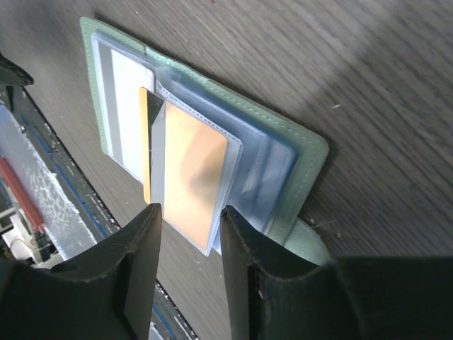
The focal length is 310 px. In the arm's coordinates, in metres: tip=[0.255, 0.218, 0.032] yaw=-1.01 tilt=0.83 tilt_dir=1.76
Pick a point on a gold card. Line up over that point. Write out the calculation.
Gold card: pixel (192, 170)
Where the gripper would land: (204, 200)
Offset right in the picture: about -0.008 m
Offset up in the picture: about 0.016 m
Picture right, in the arm's axes = (cos(yaw), sin(yaw)) = (cos(-1.01), sin(-1.01)) = (0.532, -0.847)
Picture up, in the arm's axes = (-sin(yaw), cos(yaw)) = (0.847, 0.532)
Move = offset right * picture right + offset up * picture up = -0.008 * (0.532, -0.847) + 0.016 * (0.847, 0.532) = (0.009, 0.015) m
Target = tip + move = (0.255, 0.218) + (0.009, 0.015) = (0.264, 0.233) m
Length of the move = sqrt(0.009^2 + 0.015^2) = 0.017 m
Lined up before the move (within 0.02 m)? 0.017 < 0.02, so yes
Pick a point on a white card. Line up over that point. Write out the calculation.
White card: pixel (129, 113)
Where the gripper would land: (204, 200)
Offset right in the picture: about -0.065 m
Offset up in the picture: about 0.027 m
Picture right, in the arm's axes = (cos(yaw), sin(yaw)) = (cos(-1.01), sin(-1.01)) = (0.532, -0.847)
Picture up, in the arm's axes = (-sin(yaw), cos(yaw)) = (0.847, 0.532)
Move = offset right * picture right + offset up * picture up = -0.065 * (0.532, -0.847) + 0.027 * (0.847, 0.532) = (-0.012, 0.069) m
Target = tip + move = (0.255, 0.218) + (-0.012, 0.069) = (0.243, 0.287) m
Length of the move = sqrt((-0.012)^2 + 0.069^2) = 0.070 m
Lined up before the move (within 0.02 m)? 0.070 >= 0.02, so no
